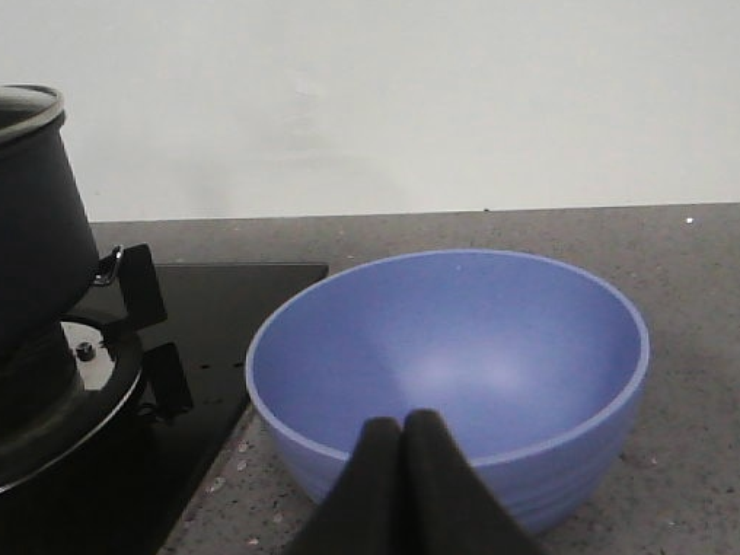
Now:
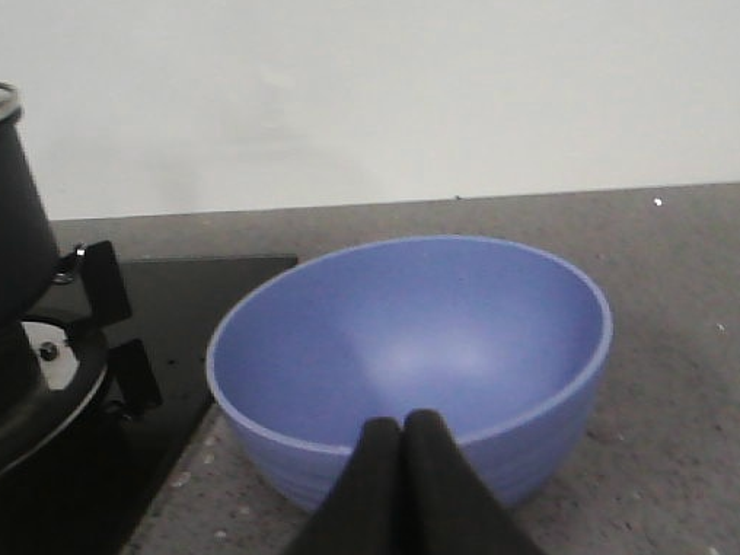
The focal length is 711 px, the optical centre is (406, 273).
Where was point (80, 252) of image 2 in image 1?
[118, 255]
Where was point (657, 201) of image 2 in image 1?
[688, 219]
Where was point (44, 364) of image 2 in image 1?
[81, 365]
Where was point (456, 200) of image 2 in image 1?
[485, 212]
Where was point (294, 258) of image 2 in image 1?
[325, 267]
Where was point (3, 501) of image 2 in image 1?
[40, 500]
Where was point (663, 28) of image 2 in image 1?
[701, 47]
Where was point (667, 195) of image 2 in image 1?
[698, 214]
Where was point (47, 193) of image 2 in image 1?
[85, 195]
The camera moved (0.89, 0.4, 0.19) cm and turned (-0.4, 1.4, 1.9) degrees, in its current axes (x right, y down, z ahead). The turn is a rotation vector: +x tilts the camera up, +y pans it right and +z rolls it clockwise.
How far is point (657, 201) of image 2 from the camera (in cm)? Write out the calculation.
Same point in image 1: (688, 219)
Lens distortion: small
Without the rotation = (688, 219) rotated by (0.4, -1.4, -1.9) degrees = (666, 206)
Disparity in x = 666 - 657 = 9 px, too small to triangulate
Estimated depth ≈ 51.5 cm
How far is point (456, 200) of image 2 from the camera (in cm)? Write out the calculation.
Same point in image 1: (485, 212)
Lens distortion: small
Without the rotation = (485, 212) rotated by (0.4, -1.4, -1.9) degrees = (465, 205)
Disparity in x = 465 - 456 = 9 px, too small to triangulate
Estimated depth ≈ 56.2 cm
